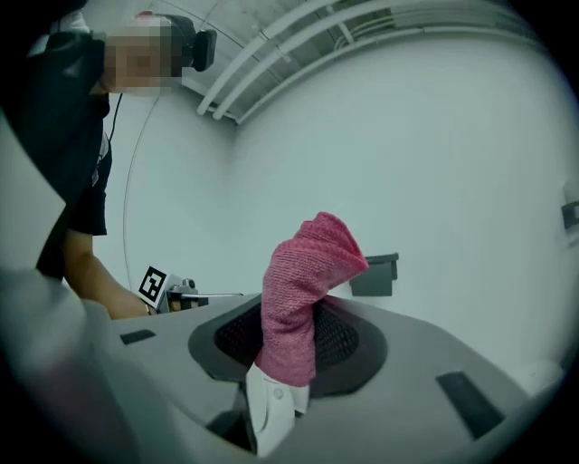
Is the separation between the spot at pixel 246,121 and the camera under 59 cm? No.
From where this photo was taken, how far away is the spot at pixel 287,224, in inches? 29.2 in.
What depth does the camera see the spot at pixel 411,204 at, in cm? 40.2 cm.
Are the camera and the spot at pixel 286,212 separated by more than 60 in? No.
